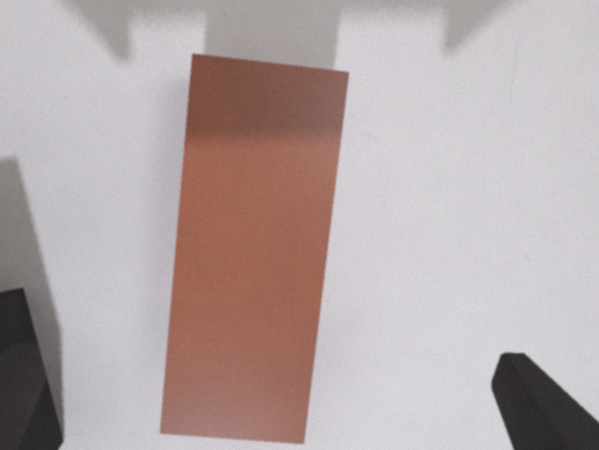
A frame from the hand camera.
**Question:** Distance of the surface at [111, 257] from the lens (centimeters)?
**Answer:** Roughly 20.5 centimeters.

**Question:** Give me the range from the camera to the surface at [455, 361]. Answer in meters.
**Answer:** Roughly 0.226 meters.

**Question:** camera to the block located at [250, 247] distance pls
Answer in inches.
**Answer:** Roughly 6.5 inches.

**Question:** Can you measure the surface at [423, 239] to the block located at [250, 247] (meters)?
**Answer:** Roughly 0.085 meters.

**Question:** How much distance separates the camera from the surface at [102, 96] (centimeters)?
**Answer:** Roughly 19.6 centimeters.

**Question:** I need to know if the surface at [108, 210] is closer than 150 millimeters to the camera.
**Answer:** No.

